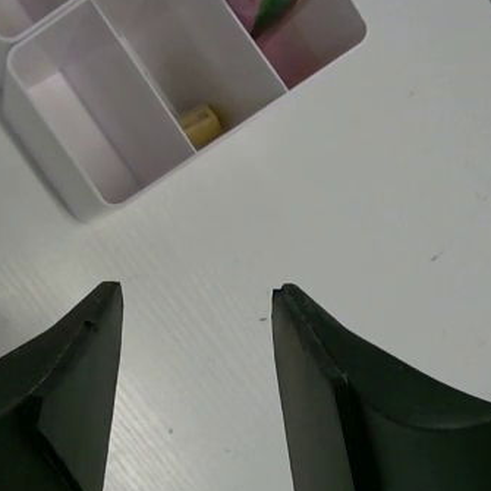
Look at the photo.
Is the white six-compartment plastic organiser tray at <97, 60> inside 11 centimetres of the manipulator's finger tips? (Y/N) N
